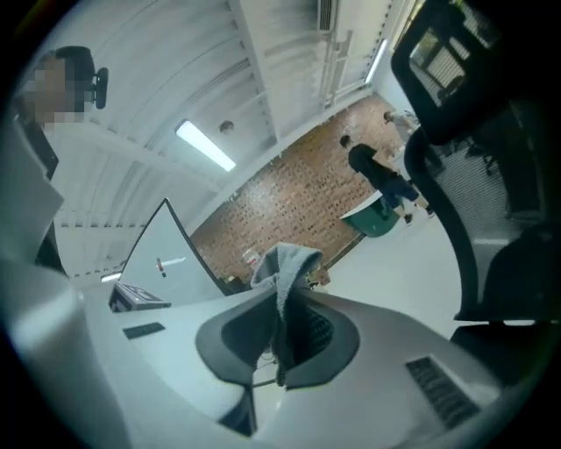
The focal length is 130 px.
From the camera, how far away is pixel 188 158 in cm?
177.5

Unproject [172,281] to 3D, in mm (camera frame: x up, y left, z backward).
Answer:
(-353, 641, -615)

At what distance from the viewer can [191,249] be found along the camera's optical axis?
23.55 inches

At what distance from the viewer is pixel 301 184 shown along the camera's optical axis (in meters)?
2.61

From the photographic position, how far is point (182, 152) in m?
1.60

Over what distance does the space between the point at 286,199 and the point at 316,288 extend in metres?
1.73

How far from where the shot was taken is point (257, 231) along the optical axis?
2.66 m

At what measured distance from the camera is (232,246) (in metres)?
2.71

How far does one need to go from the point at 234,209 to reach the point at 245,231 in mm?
550

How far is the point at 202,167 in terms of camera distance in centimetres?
212.3

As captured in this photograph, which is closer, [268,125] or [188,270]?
[188,270]

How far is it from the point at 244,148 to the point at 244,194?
94.7 cm

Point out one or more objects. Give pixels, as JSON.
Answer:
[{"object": "cloth", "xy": [287, 262]}]

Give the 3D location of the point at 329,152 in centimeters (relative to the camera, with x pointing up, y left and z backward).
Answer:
(152.2, -105.4, -256.5)

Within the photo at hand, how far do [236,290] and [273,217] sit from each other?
1.66 m

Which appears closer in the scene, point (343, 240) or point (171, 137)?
point (171, 137)

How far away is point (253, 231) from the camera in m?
2.67

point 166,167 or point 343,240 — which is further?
point 343,240
